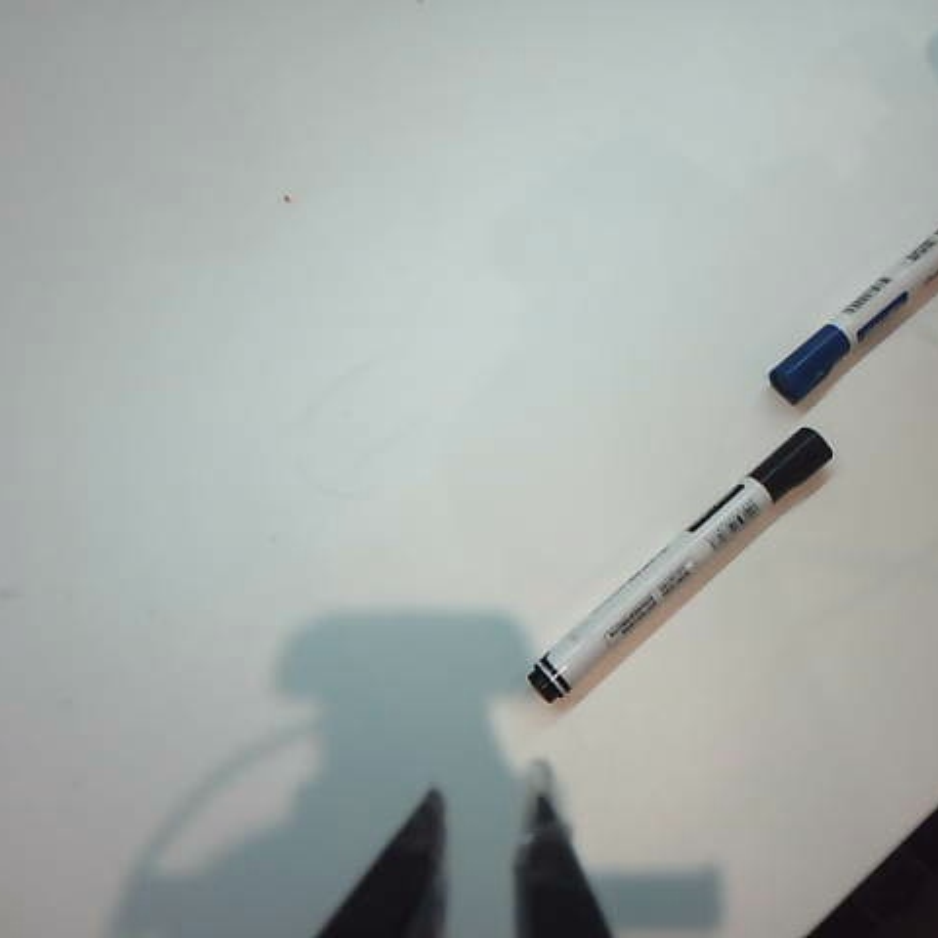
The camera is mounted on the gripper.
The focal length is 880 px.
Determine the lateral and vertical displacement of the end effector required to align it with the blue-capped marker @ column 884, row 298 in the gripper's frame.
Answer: 5.1 in right, 1.3 in down.
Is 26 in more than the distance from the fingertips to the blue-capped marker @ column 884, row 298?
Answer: Yes.
